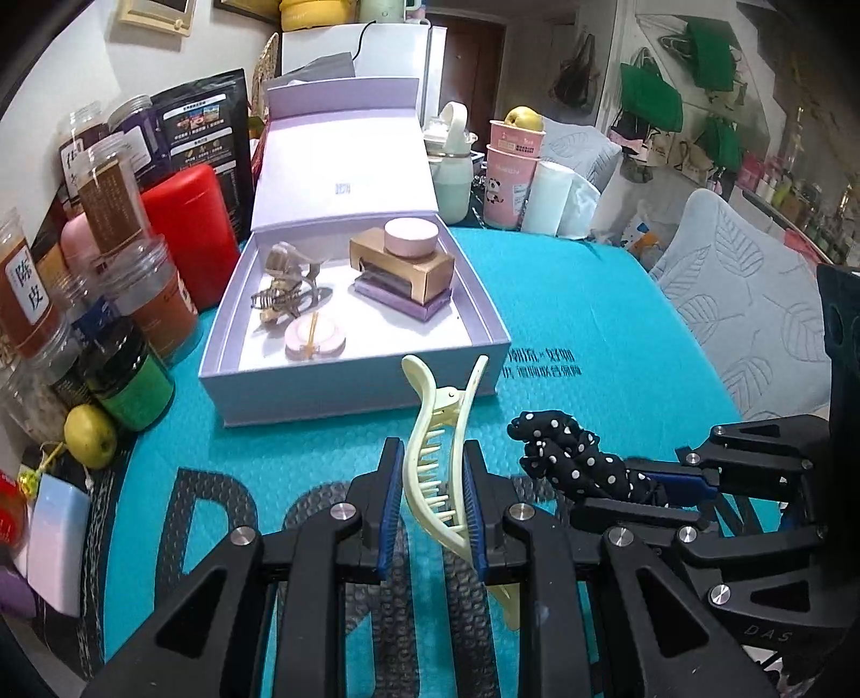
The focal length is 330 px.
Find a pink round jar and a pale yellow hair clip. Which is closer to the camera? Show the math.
Pink round jar: pixel (411, 237), depth ≈ 27.3 cm
Pale yellow hair clip: pixel (437, 429), depth ≈ 12.4 cm
Comparison: 12.4 < 27.3
Closer: pale yellow hair clip
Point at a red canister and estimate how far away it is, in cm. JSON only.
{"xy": [188, 232], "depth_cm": 24.7}
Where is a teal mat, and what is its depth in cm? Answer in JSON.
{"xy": [617, 350], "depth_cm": 31.5}
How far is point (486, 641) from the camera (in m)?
0.140
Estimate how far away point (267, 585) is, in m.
0.062
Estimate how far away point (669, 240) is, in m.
1.527
